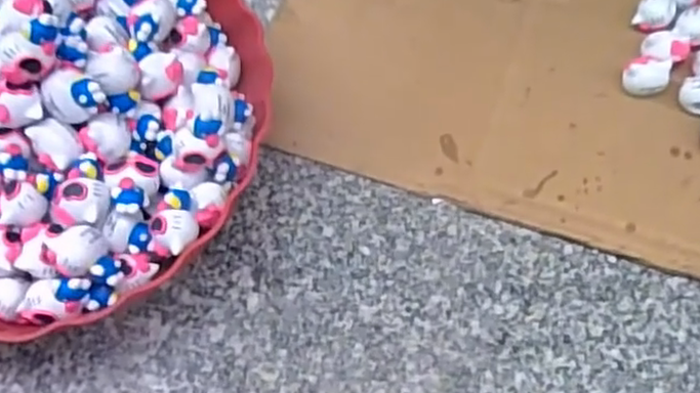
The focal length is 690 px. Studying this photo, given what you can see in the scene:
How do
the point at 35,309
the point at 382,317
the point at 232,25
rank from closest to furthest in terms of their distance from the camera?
the point at 35,309
the point at 382,317
the point at 232,25

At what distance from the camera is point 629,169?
14.99 inches

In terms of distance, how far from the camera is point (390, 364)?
0.343 m

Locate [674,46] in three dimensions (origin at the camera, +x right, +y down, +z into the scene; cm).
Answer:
(19.3, -8.9, 39.8)

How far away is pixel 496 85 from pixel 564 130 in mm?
50

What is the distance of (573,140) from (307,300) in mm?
178

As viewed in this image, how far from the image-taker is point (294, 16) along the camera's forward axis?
1.463ft

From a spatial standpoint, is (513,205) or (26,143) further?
(513,205)

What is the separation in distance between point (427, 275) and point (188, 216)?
0.128 metres

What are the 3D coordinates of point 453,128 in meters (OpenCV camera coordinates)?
(0.061, -0.040, 0.399)

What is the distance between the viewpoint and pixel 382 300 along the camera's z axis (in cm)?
35.9

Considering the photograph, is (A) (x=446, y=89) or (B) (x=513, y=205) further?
(A) (x=446, y=89)

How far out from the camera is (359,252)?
0.372m

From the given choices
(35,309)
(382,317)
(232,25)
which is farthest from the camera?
(232,25)

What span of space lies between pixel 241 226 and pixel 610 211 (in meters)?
0.203

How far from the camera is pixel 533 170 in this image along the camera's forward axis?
383mm

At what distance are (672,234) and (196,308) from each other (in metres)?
0.257

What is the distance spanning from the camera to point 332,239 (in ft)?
1.233

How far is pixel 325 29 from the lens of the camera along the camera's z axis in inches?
17.30

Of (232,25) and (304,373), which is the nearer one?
(304,373)

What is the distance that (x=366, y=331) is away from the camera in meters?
0.351

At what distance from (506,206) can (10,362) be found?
269 mm

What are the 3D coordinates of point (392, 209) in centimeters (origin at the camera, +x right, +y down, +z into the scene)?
(2.4, 0.7, 38.3)
